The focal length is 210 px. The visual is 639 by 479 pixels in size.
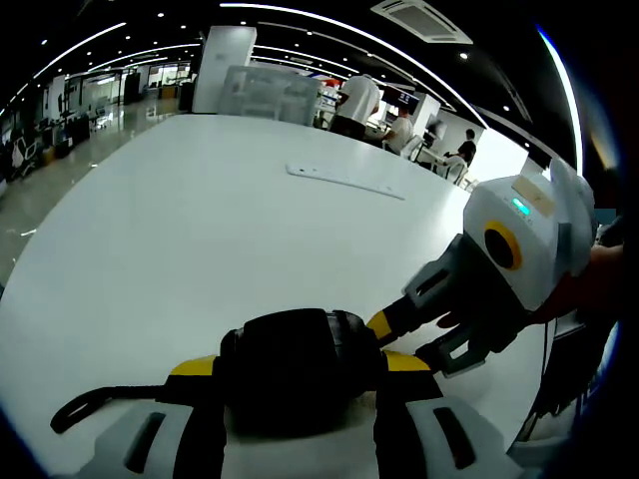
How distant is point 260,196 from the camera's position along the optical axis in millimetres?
294

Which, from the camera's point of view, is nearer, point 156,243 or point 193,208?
point 156,243

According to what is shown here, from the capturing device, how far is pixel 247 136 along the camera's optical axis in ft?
1.631

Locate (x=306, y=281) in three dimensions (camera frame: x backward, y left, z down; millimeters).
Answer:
(-206, 1, 29)

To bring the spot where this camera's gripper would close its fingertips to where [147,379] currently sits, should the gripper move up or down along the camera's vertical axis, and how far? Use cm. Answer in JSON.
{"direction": "down", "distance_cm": 3.1}

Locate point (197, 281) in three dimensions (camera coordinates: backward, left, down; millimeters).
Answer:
(-169, 97, 26)

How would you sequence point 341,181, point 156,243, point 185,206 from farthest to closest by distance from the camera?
1. point 341,181
2. point 185,206
3. point 156,243

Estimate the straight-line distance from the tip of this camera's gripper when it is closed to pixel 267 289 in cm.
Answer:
8.5

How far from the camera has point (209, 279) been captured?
175 mm

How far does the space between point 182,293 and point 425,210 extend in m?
0.535

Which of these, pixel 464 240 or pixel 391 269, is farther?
pixel 391 269

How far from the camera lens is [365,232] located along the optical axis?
303 millimetres

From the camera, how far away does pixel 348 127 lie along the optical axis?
2846 mm

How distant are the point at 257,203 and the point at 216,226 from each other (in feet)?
0.241

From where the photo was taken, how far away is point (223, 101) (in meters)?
0.771

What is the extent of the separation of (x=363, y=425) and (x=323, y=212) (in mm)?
271

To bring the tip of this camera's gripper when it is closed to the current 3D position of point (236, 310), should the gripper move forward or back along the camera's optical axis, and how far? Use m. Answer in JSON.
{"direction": "forward", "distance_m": 0.047}

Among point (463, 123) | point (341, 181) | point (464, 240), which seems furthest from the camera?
point (463, 123)

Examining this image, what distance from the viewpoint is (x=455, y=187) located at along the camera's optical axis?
1032 mm

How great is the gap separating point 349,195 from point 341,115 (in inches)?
125.18

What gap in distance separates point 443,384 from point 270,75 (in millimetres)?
1188

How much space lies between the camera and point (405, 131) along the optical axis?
2910 mm

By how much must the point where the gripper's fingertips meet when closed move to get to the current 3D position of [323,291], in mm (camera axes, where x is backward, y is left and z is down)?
(-87, -13, -21)

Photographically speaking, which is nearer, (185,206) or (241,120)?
(185,206)

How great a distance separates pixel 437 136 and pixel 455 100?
92.23 inches

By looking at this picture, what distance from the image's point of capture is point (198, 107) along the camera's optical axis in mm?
3947

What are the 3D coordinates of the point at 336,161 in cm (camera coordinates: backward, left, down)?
(-51.6, -7.8, -23.9)
